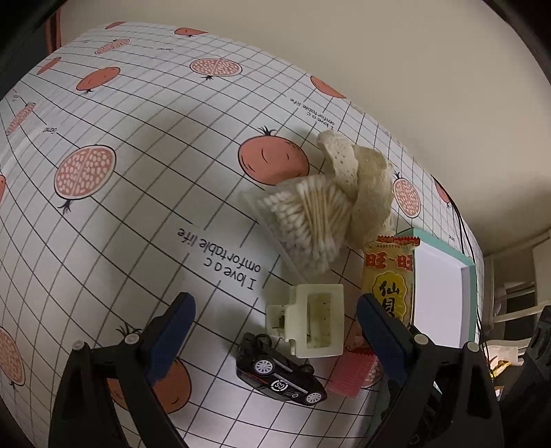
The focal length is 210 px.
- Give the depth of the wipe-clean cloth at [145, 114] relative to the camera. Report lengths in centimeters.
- Around 16.3 centimeters.
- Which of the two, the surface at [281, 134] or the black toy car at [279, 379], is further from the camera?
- The surface at [281, 134].
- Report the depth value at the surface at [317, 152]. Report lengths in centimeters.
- Around 21.8 centimeters.
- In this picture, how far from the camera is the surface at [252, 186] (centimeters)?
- Around 17.8 centimeters.
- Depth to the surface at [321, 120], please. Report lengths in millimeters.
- Around 243 millimeters.
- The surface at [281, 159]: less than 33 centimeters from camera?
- Yes.
